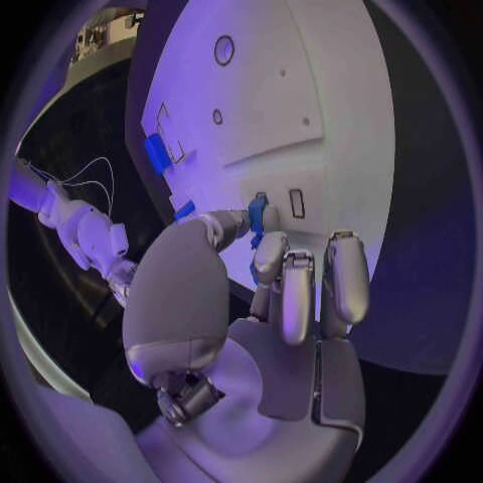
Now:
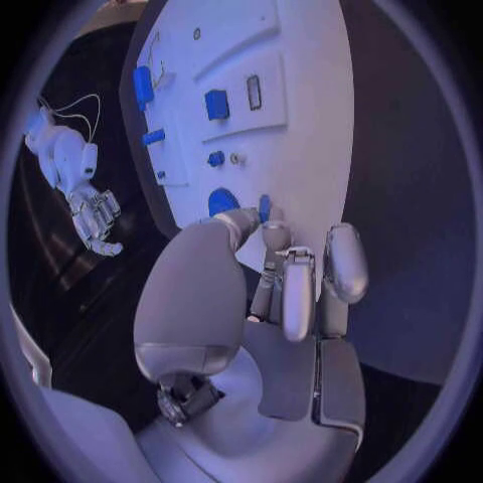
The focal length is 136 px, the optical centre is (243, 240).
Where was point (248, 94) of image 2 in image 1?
[290, 203]
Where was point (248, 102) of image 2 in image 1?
[290, 209]
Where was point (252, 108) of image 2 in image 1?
[294, 215]
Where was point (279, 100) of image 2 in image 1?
[322, 212]
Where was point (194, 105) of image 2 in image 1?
[226, 189]
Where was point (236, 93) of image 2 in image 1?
[277, 195]
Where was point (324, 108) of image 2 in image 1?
[361, 219]
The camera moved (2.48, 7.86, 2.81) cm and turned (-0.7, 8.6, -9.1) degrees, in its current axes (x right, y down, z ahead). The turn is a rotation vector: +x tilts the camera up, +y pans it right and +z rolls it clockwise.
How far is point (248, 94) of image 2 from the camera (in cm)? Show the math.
In image 1: (290, 203)
Lens distortion: too large to triangulate
Depth ≈ 9.3 cm
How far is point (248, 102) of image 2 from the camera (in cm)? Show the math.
In image 1: (290, 209)
Lens distortion: too large to triangulate
Depth ≈ 9.7 cm
